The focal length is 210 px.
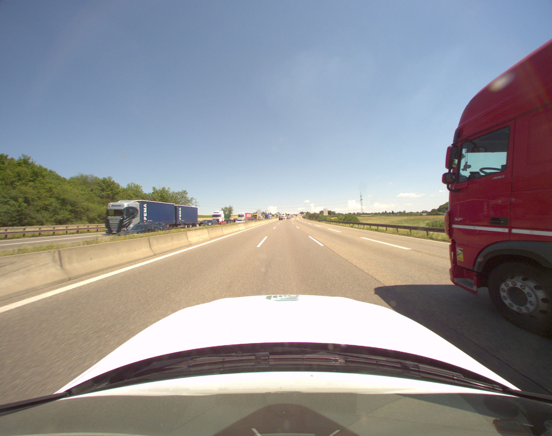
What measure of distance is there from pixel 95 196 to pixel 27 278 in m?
54.1

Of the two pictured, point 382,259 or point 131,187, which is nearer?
point 382,259

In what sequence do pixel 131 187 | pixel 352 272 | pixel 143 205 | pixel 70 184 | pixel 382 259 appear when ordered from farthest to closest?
pixel 131 187 > pixel 70 184 > pixel 143 205 > pixel 382 259 > pixel 352 272

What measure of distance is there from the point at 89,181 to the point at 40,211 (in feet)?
72.9

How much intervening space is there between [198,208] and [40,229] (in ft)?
69.7

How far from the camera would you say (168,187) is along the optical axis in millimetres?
78179

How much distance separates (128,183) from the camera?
2675 inches

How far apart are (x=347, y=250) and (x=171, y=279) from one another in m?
7.42

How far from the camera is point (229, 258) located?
7948mm

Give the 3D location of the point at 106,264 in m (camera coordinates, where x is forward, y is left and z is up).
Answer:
(6.52, 5.46, -1.48)

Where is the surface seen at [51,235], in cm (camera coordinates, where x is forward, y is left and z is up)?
(2335, 2578, -205)

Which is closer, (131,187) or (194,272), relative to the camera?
(194,272)

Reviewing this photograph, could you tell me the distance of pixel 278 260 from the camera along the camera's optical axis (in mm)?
7505

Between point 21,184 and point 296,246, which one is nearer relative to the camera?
point 296,246

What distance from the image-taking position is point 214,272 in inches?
233

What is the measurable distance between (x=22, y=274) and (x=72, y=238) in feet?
73.2

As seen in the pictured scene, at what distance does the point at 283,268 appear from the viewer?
248 inches

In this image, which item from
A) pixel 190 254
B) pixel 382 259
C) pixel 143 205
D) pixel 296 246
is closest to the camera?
pixel 382 259

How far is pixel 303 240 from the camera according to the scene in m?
14.3

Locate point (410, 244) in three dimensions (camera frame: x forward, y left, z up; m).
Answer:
(11.18, -7.08, -1.50)

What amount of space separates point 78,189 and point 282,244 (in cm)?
5444

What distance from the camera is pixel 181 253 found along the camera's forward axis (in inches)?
365

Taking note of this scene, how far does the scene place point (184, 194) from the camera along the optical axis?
73273 mm
